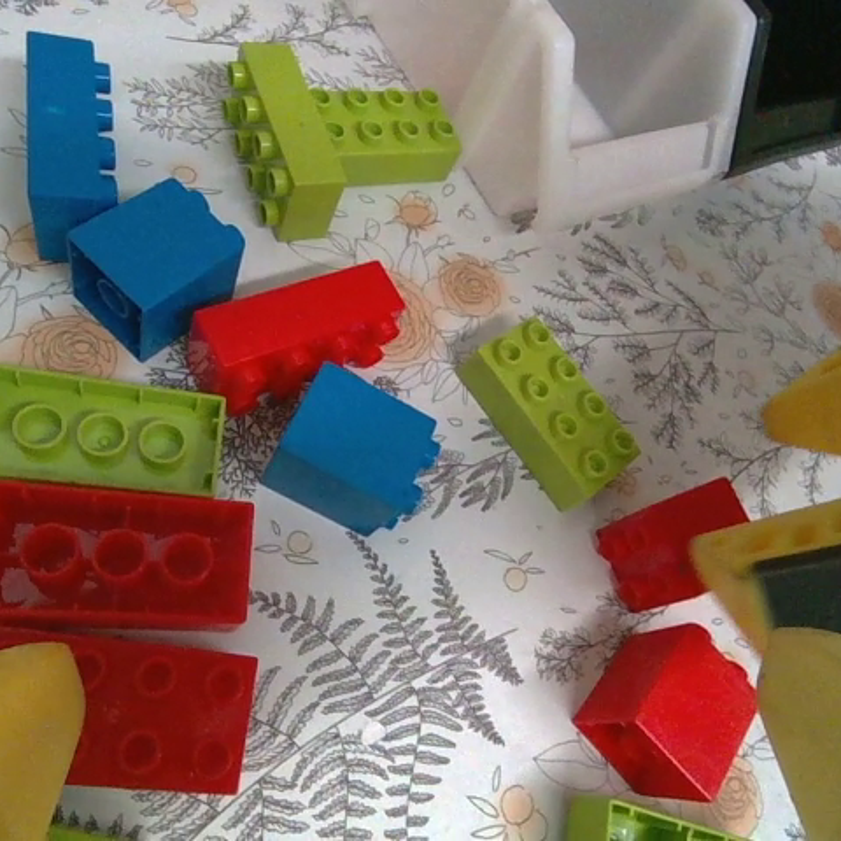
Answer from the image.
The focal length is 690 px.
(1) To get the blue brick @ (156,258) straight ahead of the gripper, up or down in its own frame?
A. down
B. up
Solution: B
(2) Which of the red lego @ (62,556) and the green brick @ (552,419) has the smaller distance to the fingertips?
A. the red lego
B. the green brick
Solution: A
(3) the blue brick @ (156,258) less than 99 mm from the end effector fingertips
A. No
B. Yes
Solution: A
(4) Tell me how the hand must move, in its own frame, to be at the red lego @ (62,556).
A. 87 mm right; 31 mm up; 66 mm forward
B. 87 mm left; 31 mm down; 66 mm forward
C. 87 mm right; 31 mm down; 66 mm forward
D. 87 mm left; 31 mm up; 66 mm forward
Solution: B
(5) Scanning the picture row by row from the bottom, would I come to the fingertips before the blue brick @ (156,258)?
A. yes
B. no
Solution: A
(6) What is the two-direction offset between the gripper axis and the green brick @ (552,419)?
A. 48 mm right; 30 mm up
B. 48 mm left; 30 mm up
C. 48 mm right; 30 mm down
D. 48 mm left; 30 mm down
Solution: C
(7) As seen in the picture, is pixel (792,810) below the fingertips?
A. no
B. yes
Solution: B
